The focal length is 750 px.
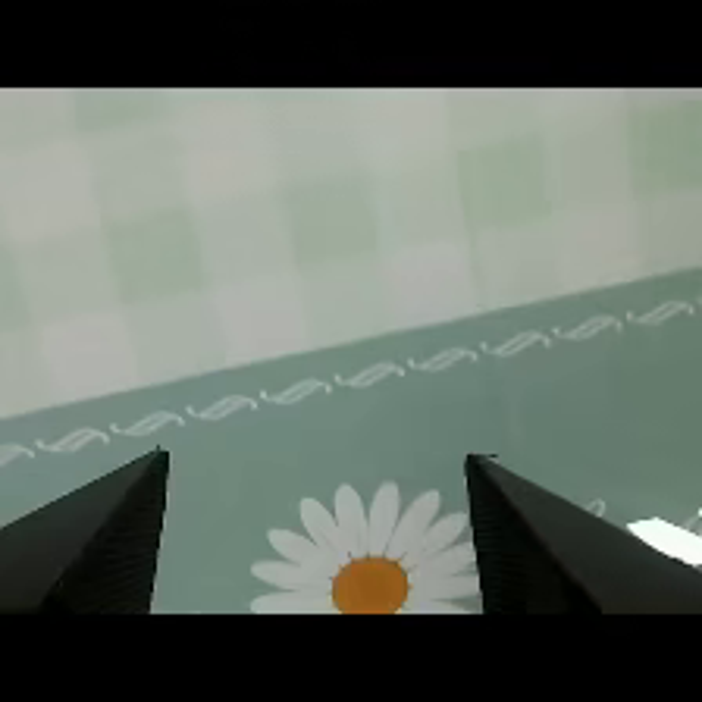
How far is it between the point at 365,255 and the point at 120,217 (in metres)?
0.107

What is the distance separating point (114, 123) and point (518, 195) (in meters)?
0.178

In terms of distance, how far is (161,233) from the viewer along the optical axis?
327 mm

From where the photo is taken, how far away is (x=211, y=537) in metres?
0.357

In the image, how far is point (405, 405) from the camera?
35.0 cm

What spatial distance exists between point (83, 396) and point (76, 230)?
0.074 metres

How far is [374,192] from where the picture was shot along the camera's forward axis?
1.084 feet

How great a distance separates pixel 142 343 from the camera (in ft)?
1.102

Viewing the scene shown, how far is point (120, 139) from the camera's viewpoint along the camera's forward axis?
1.044ft

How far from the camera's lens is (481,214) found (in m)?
0.336

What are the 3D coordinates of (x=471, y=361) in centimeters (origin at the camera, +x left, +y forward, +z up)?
(-6.7, 34.9, 0.0)

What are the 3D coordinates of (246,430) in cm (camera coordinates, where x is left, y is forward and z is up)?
(3.7, 34.7, -3.1)

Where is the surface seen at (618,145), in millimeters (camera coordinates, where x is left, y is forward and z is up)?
(-130, 334, 97)

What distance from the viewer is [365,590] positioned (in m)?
0.369

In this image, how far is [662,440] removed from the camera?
36.5cm

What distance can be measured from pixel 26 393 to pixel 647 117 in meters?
0.302

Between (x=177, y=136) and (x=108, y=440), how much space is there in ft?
0.455
